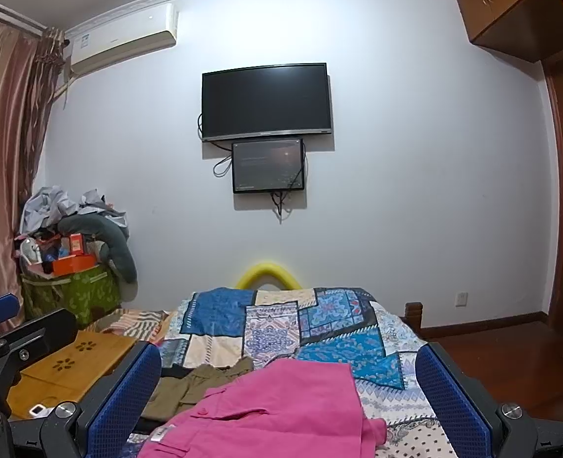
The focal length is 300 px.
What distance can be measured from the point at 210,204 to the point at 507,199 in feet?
6.339

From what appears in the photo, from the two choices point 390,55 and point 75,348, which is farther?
point 390,55

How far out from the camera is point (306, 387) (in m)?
0.510

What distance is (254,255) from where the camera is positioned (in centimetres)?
177.5

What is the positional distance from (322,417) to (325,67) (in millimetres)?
1711

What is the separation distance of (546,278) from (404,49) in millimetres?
1951

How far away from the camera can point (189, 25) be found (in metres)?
1.667

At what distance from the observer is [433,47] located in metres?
1.574

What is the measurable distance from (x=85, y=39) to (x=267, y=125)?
5.235 ft

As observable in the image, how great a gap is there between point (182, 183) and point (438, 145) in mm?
1563

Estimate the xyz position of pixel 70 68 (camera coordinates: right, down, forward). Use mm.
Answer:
(-1654, -1323, 1736)

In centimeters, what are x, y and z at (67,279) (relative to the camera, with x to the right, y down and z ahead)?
(-118.8, 24.4, 137.2)

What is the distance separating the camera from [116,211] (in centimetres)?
177.1

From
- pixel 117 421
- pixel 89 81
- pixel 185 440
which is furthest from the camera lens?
pixel 89 81

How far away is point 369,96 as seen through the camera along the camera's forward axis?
64.65 inches

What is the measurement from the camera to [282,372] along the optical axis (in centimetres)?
54.0

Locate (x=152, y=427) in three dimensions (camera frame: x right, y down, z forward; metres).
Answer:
(-0.261, 0.386, 0.472)

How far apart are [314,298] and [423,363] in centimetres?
88.6

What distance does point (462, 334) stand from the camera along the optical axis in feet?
5.672

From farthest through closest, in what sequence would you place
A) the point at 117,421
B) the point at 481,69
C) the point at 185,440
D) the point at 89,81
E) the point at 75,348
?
the point at 89,81
the point at 481,69
the point at 75,348
the point at 185,440
the point at 117,421

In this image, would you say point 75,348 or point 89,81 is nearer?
point 75,348

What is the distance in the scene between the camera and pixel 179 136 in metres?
1.741
